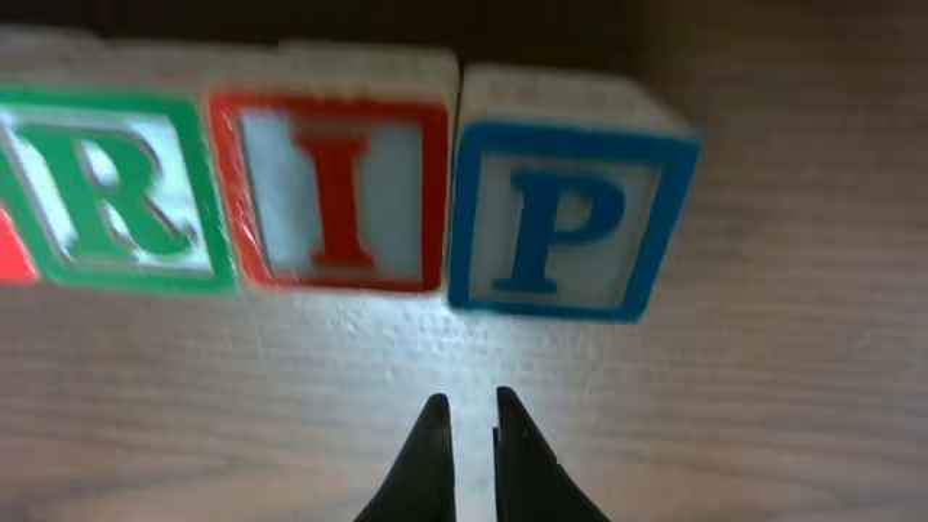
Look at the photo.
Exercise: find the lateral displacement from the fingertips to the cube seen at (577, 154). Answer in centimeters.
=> 1.5 cm to the right
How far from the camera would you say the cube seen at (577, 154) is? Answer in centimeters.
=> Roughly 5.6 cm
